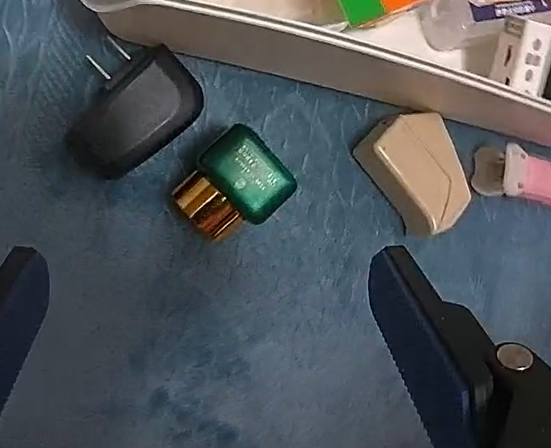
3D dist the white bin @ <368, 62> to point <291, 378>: 15.9 cm.
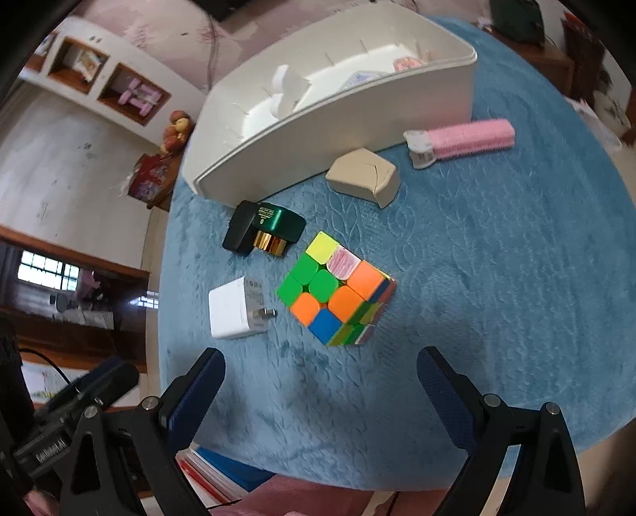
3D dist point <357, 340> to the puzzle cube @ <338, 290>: 4.8 cm.
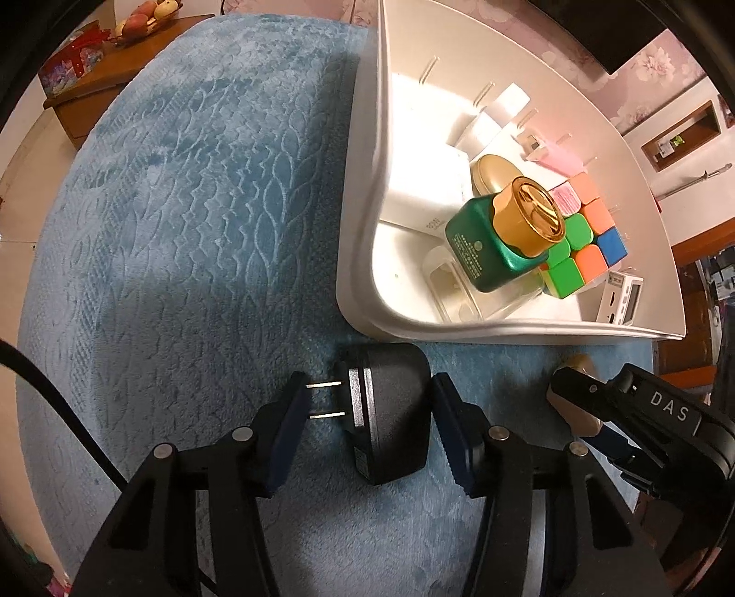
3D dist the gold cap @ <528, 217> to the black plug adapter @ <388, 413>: 9.0 cm.
